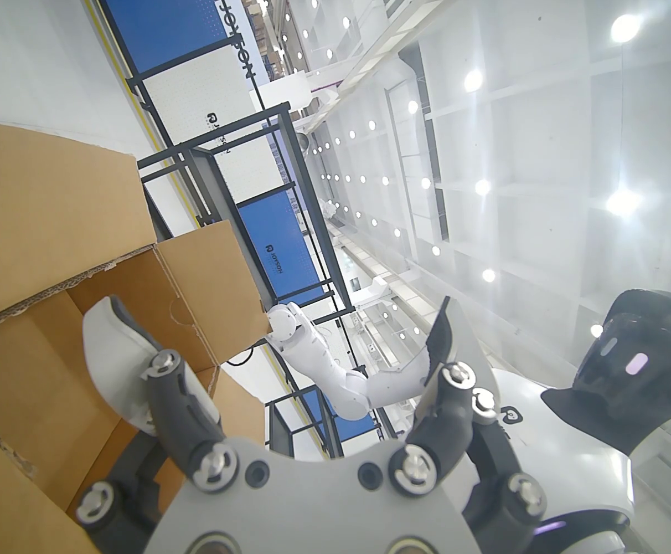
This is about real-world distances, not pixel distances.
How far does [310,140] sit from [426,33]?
439.6 centimetres

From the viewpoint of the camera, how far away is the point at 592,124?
325.4 cm

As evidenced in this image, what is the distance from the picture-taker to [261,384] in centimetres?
268.0

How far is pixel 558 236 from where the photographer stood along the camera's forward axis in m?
4.136

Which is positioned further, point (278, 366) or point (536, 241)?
point (536, 241)

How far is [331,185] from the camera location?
828.5cm

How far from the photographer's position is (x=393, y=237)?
7579 mm

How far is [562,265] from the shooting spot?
4.236 m

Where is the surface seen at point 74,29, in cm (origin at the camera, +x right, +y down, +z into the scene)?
(-186.9, -180.4, 158.7)

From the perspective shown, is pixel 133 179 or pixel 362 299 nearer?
pixel 133 179

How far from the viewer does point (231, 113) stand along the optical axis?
252.1 cm

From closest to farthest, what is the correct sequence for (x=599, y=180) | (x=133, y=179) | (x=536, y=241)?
(x=133, y=179), (x=599, y=180), (x=536, y=241)

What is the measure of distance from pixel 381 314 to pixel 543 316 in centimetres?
355.8

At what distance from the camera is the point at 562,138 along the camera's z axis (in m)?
3.605

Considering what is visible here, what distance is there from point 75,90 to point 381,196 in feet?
21.873

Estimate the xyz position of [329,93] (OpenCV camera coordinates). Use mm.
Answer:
(-149, -4427, 6428)

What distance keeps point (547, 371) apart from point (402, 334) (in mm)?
2910

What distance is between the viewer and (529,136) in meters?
3.930

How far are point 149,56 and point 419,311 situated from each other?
6299 mm

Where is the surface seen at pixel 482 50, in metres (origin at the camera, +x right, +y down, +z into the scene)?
(2.178, -3.346, 3.938)

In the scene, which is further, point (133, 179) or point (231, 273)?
point (231, 273)

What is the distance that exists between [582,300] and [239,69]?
5521mm

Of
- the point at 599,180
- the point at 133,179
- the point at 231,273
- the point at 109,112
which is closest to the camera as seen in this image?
the point at 133,179
